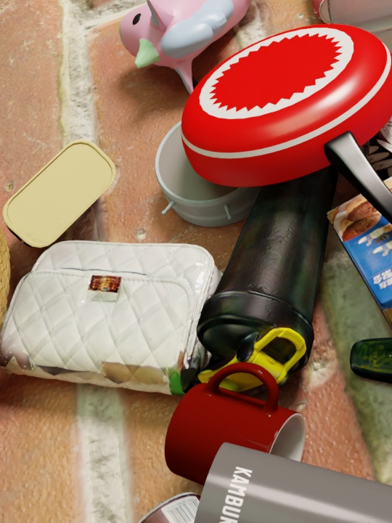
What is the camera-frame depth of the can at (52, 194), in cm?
68.8
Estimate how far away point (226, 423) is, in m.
0.463
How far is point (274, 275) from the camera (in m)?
0.527
